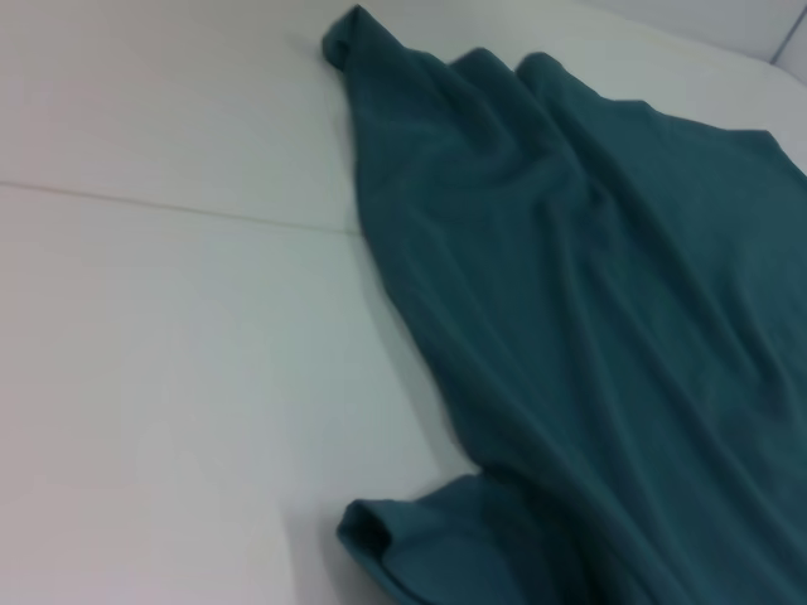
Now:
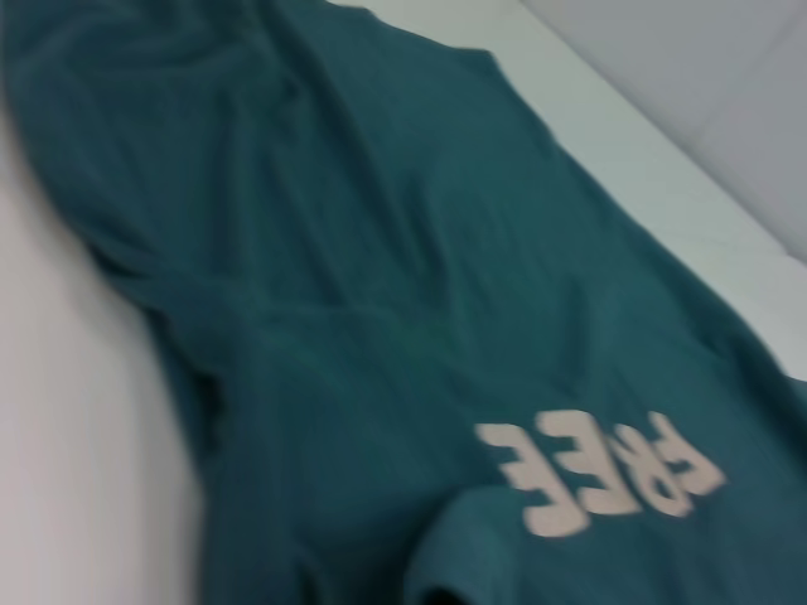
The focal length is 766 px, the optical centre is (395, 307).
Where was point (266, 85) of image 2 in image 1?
[575, 194]
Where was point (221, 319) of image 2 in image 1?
[604, 437]
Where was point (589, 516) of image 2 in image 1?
out of view
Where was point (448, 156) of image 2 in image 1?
[749, 249]
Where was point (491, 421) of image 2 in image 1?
out of view
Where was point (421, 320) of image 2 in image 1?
[765, 430]
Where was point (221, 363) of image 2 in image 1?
[612, 480]
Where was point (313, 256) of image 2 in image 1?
[652, 365]
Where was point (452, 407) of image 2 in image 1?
out of view
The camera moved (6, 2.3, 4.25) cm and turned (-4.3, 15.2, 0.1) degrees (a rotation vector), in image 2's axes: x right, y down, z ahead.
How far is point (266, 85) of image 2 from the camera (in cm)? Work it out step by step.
Match in image 1: (575, 194)
Lens distortion: small
With the camera's turn undone = (575, 194) rotated by (4.3, -15.2, -0.1) degrees = (369, 138)
Parallax in x = 369 − 266 = 103 px
Pixels from centre = 369 − 395 = -26 px
Depth = (focal length × move right − pixels from centre × move ahead) ÷ parallax = (766 × 6 − (-26) × 4.25) ÷ 103 = (4596 − (-110.5)) ÷ 103 = 4706.5 ÷ 103 = 45.7 cm
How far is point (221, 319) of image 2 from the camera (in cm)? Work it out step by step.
Match in image 1: (604, 437)
Lens distortion: small
With the camera's turn undone = (604, 437) rotated by (4.3, -15.2, -0.1) degrees = (395, 374)
Parallax in x = 395 − 221 = 174 px
Pixels from centre = 395 − 395 = 0 px
Depth = (focal length × move right − pixels from centre × move ahead) ÷ parallax = (766 × 6 − 0 × 4.25) ÷ 174 = (4596 − 0) ÷ 174 = 4596 ÷ 174 = 26.4 cm
